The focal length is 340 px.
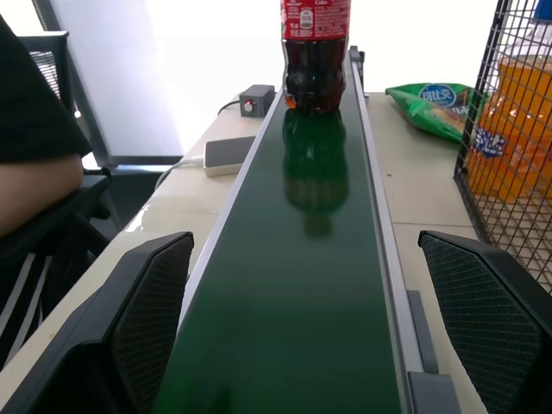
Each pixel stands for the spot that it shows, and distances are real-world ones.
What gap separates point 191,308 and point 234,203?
0.076 meters

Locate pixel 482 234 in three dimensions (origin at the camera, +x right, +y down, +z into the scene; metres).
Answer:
(0.165, 0.020, 0.270)

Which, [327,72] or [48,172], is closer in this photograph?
[327,72]

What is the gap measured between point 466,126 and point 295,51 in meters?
0.176

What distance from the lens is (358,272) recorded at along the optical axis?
5.92 inches

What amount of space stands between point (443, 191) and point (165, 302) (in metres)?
0.316

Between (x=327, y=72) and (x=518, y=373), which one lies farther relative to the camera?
(x=327, y=72)

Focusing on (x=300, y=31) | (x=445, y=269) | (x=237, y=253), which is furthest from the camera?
(x=300, y=31)

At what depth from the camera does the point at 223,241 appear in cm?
17.2

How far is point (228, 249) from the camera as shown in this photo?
0.167 m

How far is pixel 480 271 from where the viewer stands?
73 millimetres

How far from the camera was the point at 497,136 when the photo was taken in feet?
0.893

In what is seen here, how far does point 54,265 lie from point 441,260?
702mm

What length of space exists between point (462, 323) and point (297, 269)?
3.18 inches

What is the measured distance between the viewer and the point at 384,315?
0.131 m

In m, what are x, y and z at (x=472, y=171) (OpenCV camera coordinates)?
(0.181, -0.035, 0.312)

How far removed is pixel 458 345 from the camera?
8.3 centimetres

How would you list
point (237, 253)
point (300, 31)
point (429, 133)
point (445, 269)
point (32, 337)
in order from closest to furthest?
point (445, 269), point (237, 253), point (32, 337), point (300, 31), point (429, 133)

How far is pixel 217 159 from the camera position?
1.301ft

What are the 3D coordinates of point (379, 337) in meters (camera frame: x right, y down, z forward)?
(0.038, 0.047, 0.123)

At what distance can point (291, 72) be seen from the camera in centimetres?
30.8

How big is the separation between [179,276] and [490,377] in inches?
2.94

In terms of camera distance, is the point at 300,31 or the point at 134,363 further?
the point at 300,31
